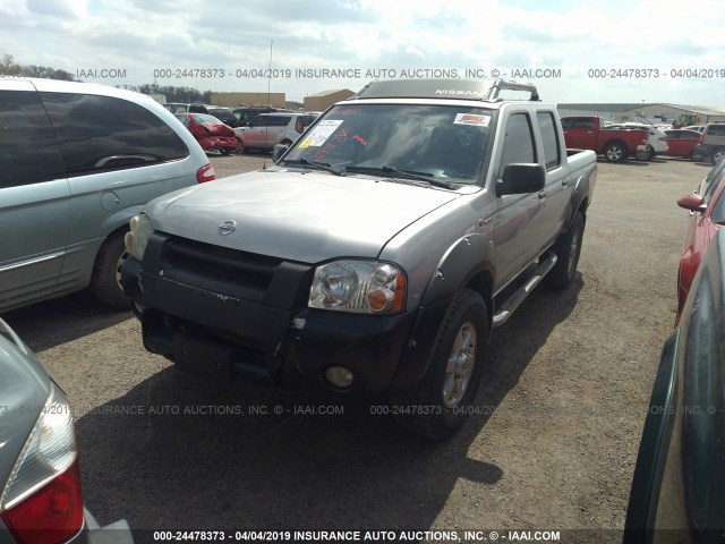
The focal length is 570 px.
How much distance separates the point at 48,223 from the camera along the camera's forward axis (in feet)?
13.1

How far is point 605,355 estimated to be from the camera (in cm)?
438

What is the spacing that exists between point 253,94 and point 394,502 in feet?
165

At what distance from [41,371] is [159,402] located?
1.93m

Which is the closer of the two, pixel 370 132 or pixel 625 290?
pixel 370 132

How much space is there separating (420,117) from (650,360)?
8.25 ft

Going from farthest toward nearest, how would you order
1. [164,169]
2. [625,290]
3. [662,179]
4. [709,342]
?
[662,179], [625,290], [164,169], [709,342]

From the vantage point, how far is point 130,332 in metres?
4.38

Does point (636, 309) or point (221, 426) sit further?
point (636, 309)

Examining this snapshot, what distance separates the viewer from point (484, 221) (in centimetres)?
333

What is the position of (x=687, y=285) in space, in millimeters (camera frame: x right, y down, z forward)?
(2101, 84, 3662)

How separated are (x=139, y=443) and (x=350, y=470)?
1156 mm

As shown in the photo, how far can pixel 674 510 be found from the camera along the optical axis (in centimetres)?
142

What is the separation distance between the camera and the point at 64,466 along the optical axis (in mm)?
1418

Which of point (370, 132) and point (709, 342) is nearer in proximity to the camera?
point (709, 342)

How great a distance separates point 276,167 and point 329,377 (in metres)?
2.05

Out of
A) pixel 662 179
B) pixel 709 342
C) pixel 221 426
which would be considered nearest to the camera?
pixel 709 342

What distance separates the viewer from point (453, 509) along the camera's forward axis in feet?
8.73

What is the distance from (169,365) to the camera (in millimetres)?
3895

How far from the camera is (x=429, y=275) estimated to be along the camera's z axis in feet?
8.82

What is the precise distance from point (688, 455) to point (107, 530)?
5.21 ft

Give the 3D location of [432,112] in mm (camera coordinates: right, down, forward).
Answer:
(484, -1105, 3930)

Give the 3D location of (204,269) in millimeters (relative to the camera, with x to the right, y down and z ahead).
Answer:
(-788, -14, 2822)
